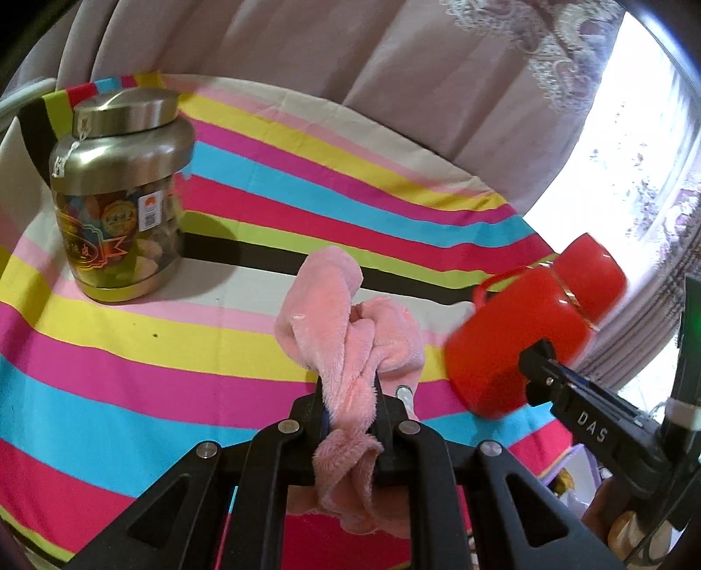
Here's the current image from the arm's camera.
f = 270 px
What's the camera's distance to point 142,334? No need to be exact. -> 177 millimeters
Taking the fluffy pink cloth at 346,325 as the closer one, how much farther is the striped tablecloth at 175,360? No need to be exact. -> 66 millimeters
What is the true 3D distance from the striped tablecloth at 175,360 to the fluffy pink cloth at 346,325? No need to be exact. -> 155 millimeters
